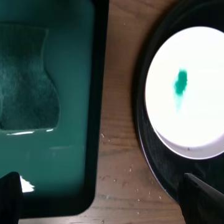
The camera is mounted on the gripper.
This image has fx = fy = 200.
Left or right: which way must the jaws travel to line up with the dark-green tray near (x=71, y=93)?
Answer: From what I can see, left.
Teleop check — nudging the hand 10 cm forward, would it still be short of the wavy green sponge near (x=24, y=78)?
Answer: Yep.
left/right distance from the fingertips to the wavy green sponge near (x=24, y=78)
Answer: Roughly 8.8 cm left for the wavy green sponge near (x=24, y=78).
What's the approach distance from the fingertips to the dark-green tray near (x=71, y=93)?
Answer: Approximately 16.7 cm.
